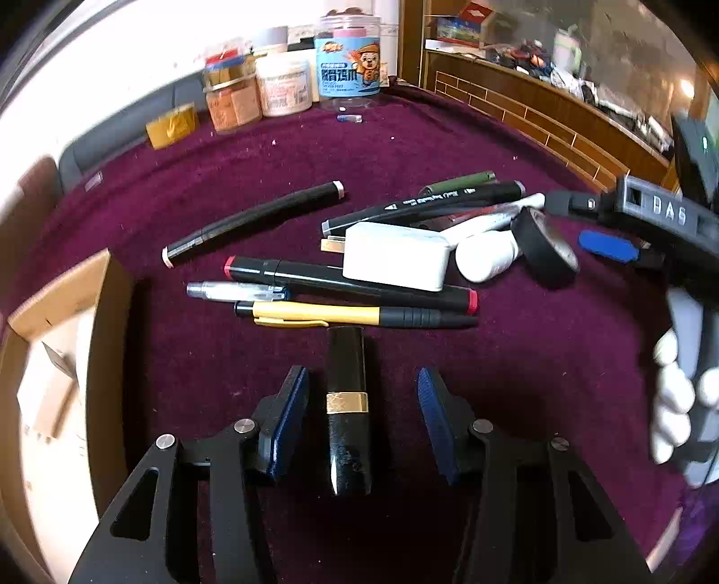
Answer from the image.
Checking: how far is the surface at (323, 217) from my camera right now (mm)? 198 millimeters
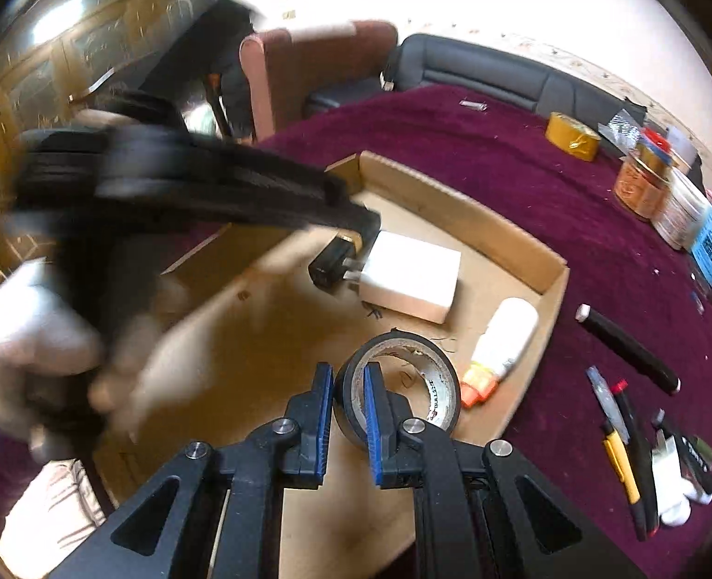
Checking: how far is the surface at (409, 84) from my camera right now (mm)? 1202 millimeters
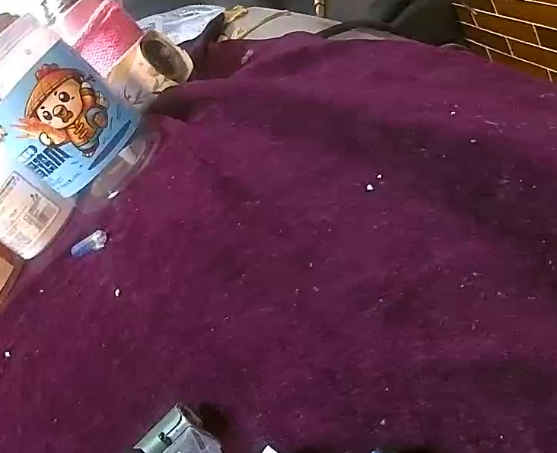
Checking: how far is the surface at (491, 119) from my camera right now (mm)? 153 millimeters
